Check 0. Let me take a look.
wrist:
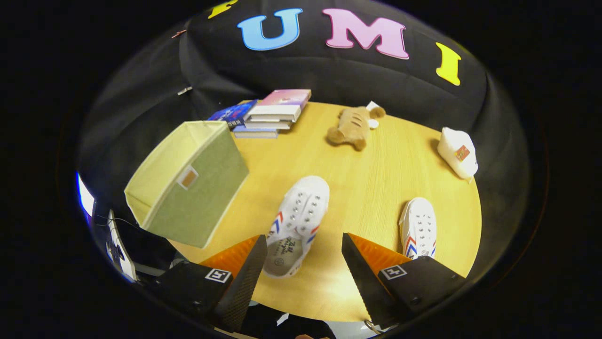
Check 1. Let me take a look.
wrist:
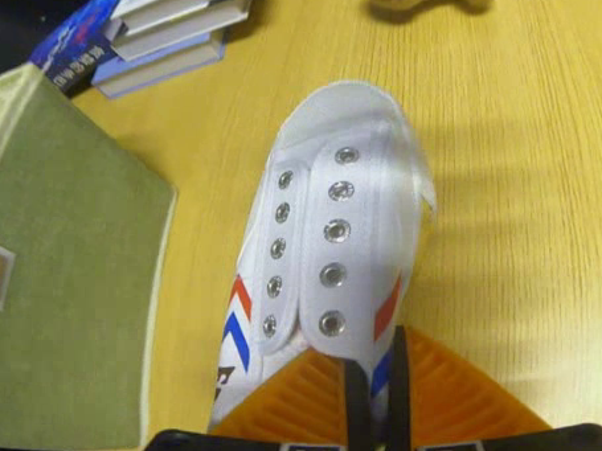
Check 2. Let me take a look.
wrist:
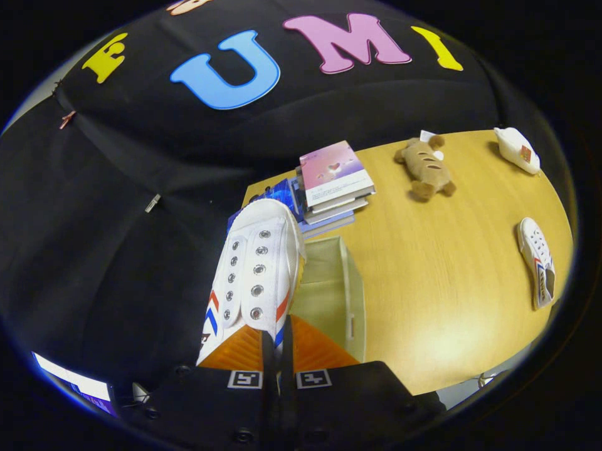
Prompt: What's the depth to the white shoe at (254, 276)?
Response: 14.0 centimetres

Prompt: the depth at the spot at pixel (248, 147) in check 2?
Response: 71.2 centimetres

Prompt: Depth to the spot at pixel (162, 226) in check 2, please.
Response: 79.4 centimetres

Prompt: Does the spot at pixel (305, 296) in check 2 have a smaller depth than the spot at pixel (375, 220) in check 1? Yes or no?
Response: No

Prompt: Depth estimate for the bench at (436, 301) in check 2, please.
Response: 30.9 centimetres

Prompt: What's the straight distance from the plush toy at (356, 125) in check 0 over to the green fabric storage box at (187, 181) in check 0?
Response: 43.9 centimetres

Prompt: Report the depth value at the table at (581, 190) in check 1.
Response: 23.6 centimetres

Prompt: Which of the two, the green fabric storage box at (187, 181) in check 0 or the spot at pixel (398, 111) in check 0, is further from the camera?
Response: The spot at pixel (398, 111) in check 0

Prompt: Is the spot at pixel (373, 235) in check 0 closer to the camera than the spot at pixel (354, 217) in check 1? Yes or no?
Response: No

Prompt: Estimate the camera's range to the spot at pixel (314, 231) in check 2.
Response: 51.8 centimetres

